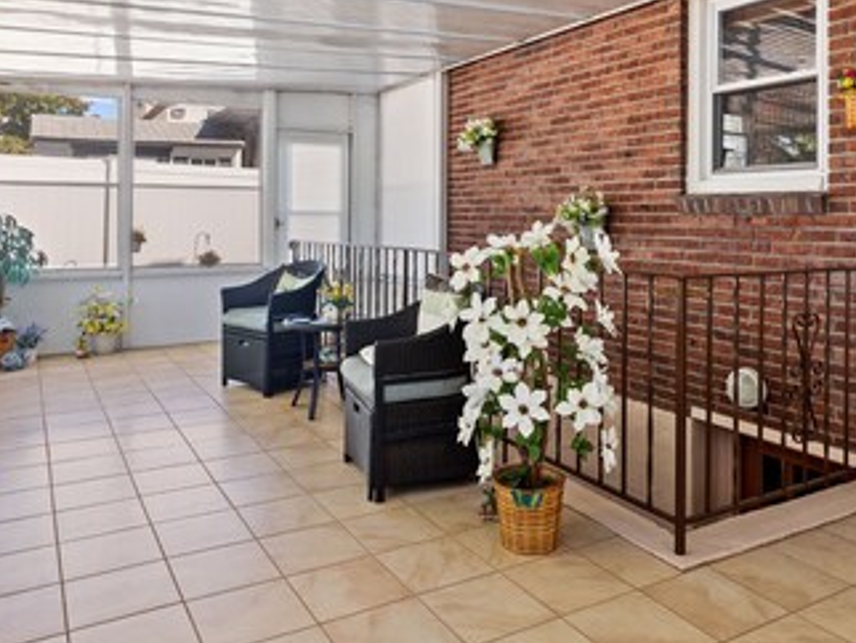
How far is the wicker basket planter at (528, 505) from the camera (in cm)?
266.8
